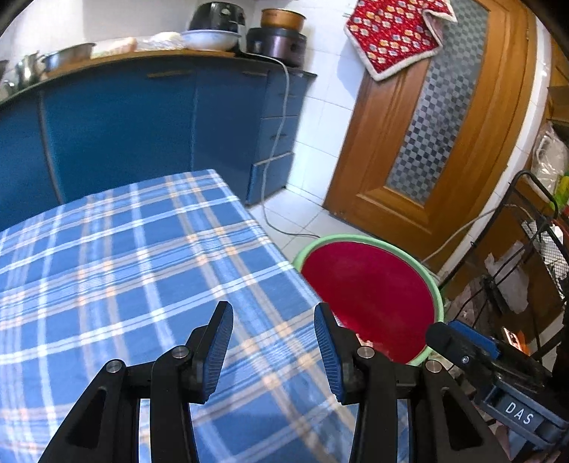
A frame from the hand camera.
From the camera's point of view, how much farther is the spot at pixel column 293, row 343 than the spot at pixel column 283, row 427? Use cm. Use a full sentence.
Answer: Compared with the spot at pixel column 283, row 427, the spot at pixel column 293, row 343 is farther from the lens by 6.3 cm.
From the camera's point of view, how much farther is the spot at pixel column 263, row 111 than the spot at pixel column 146, row 415? Use cm. Use a full sentence.
Answer: Compared with the spot at pixel column 146, row 415, the spot at pixel column 263, row 111 is farther from the lens by 83.6 cm.
Guess how far the spot at pixel column 252, row 158 is from the lens. Use cm. Use a full sentence.
Answer: The range from the camera to the spot at pixel column 252, row 158 is 108.2 cm.
Which one is farther, camera-wise: the spot at pixel column 211, row 58 or the spot at pixel column 121, row 245? Use a full sentence.
Answer: Of the spot at pixel column 211, row 58 and the spot at pixel column 121, row 245, the one with the larger depth is the spot at pixel column 211, row 58.
I want to know how far the spot at pixel column 211, row 58 is from the spot at pixel column 293, row 343. Use cm. Use a full sentence.
Answer: Between the spot at pixel column 211, row 58 and the spot at pixel column 293, row 343, the distance is 79.6 cm.
